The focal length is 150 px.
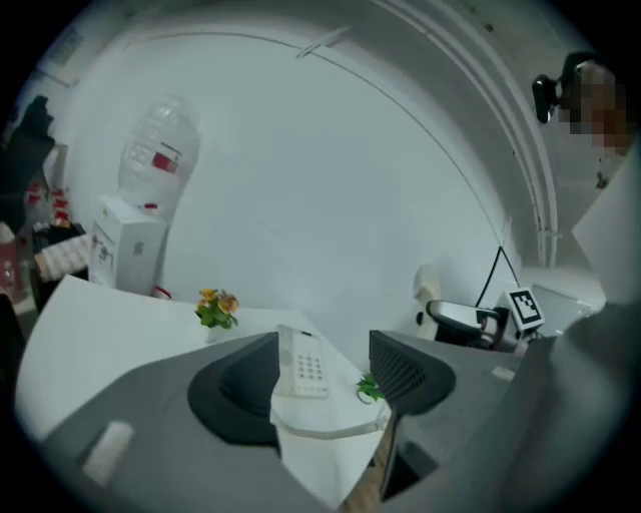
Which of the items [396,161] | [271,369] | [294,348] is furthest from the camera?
[396,161]

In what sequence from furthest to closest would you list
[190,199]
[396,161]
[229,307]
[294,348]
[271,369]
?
[396,161] → [190,199] → [294,348] → [229,307] → [271,369]

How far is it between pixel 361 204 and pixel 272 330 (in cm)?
67.6

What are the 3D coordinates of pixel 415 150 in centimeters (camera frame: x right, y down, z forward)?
(55.2, -63.1, 69.9)

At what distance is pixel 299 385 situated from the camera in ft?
1.02

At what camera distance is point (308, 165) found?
64.0 centimetres

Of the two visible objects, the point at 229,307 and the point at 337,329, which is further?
the point at 337,329

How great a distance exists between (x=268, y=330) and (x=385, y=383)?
514mm

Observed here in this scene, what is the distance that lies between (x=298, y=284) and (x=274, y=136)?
2.381 feet

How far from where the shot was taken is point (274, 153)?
1.978ft

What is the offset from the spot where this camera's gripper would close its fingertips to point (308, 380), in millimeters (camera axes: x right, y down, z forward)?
(-41, 273, 224)

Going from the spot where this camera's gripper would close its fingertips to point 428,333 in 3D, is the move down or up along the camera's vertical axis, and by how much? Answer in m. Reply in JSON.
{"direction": "down", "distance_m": 0.050}

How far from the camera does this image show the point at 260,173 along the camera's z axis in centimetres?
61.2

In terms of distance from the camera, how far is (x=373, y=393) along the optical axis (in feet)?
1.12

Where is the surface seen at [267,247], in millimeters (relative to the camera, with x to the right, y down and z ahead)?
(-250, -43, 678)

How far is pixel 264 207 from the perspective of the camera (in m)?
0.65

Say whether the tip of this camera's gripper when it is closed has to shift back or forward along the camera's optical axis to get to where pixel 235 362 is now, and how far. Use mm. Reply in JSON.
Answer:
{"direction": "back", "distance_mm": 62}

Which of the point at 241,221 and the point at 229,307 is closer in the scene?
the point at 229,307

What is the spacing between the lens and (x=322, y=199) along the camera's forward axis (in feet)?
2.23

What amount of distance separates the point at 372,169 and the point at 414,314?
3.052ft

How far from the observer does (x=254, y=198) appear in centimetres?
62.9

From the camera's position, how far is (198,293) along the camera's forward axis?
0.65 metres

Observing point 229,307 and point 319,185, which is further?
point 319,185

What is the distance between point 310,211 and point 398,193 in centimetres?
48.3

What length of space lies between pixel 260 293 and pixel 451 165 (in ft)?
4.74

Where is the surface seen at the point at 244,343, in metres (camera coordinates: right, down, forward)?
(-0.037, 0.042, 0.063)

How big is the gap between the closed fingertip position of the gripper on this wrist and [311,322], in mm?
731
